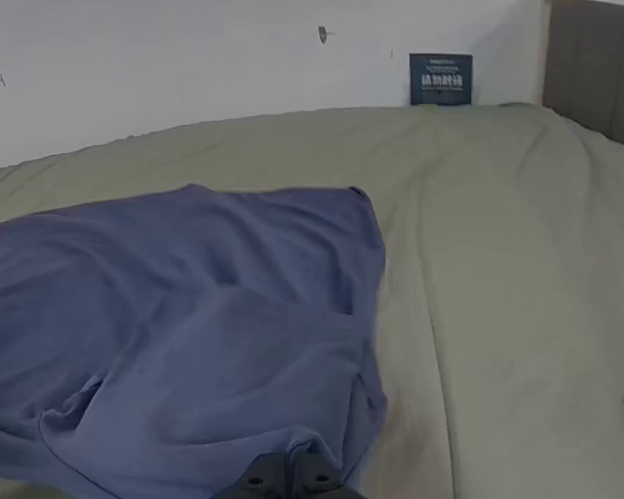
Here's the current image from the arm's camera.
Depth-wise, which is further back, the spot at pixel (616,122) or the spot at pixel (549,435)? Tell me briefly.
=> The spot at pixel (616,122) is further away.
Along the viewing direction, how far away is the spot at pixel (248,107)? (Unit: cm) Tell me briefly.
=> 102 cm, roughly.
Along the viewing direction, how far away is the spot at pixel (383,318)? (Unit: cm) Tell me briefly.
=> The spot at pixel (383,318) sits about 34 cm away.
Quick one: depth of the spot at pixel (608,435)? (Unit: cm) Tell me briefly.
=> Somewhere near 22 cm.
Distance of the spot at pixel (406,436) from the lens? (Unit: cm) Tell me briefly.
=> It's about 25 cm away.
